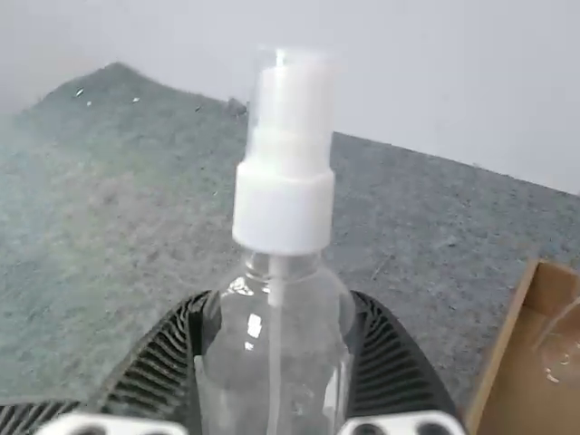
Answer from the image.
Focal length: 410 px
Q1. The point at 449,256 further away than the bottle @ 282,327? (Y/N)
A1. Y.

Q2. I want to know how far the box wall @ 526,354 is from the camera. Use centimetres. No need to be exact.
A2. It's roughly 31 cm from the lens.

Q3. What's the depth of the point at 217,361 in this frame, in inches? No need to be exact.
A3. Maybe 4 in.

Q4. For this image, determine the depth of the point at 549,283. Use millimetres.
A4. Its depth is about 322 mm.

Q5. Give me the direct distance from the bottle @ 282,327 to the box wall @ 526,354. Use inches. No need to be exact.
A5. Around 11 in, point to point.

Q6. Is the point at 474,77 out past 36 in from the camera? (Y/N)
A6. N.

